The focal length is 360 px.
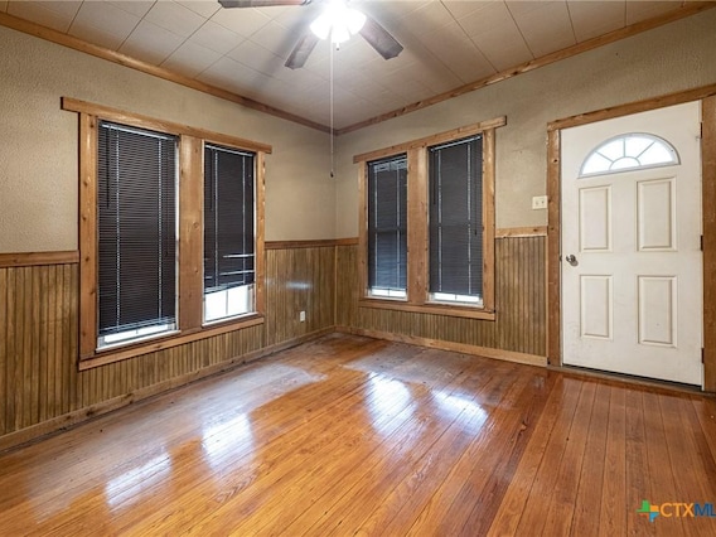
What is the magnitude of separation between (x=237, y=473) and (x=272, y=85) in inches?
129

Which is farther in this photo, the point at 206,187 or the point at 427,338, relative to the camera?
the point at 427,338

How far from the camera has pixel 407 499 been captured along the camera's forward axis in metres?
1.65

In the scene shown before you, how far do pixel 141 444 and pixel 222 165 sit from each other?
250cm

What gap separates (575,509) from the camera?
1.59 metres

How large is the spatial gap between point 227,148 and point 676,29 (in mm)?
3775

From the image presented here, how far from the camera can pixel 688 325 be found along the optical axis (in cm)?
277

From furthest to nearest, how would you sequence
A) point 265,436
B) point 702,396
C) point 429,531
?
point 702,396 > point 265,436 > point 429,531

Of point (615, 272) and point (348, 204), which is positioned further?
point (348, 204)

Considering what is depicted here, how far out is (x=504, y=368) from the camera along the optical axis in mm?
3388

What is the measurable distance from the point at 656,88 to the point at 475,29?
1.46m

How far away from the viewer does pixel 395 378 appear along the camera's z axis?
3.19 m

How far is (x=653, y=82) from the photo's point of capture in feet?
9.37

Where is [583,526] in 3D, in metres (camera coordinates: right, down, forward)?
(0.91, 1.05, 1.50)

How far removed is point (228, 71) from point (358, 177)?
6.65 ft

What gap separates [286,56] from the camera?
2950mm

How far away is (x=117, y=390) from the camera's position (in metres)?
2.66

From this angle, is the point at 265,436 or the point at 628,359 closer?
the point at 265,436

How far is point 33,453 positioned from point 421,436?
2.34 metres

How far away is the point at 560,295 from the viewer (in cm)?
330

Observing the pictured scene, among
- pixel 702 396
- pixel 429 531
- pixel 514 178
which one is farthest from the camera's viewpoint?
pixel 514 178

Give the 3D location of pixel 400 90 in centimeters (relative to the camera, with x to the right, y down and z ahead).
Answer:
(43, -185, 372)

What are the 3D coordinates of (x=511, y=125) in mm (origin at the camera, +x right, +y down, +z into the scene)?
(1464, -1377, 3507)
